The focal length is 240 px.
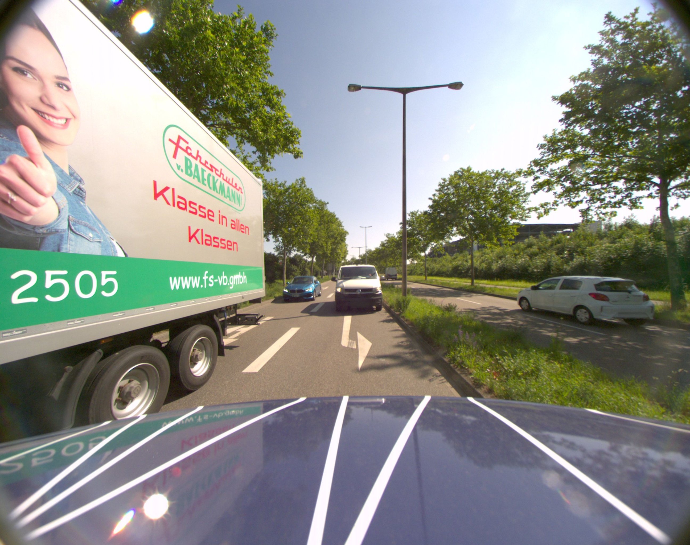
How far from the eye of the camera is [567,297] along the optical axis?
25.8 ft

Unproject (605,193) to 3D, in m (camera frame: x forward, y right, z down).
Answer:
(11.00, 11.78, -3.70)

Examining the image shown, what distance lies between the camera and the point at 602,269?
69.2 feet

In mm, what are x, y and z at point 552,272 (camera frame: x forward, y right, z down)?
(26790, 22791, -297)

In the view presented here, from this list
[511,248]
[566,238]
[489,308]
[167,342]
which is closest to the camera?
[167,342]

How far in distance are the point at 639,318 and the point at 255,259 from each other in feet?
30.1

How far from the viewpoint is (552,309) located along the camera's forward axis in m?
8.46

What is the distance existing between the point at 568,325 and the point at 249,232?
32.4 ft

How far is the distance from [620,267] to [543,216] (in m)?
13.0

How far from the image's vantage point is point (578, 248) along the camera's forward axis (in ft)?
88.7

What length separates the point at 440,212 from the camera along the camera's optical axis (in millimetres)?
22083

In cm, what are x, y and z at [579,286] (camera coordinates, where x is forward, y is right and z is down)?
(764, 734, 37)

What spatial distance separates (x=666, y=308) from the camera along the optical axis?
5.65 meters

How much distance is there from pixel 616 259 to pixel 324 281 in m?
31.6

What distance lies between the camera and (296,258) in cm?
5987

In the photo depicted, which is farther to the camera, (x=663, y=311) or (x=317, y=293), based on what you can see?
(x=317, y=293)

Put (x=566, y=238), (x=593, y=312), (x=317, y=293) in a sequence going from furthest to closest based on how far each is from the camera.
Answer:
(x=566, y=238)
(x=317, y=293)
(x=593, y=312)

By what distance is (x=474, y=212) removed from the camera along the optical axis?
2413 cm

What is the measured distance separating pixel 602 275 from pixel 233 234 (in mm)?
30374

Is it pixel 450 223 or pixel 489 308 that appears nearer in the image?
pixel 489 308

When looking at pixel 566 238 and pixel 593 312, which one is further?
pixel 566 238

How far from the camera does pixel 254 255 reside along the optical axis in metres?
5.04

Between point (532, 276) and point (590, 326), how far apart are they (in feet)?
89.1
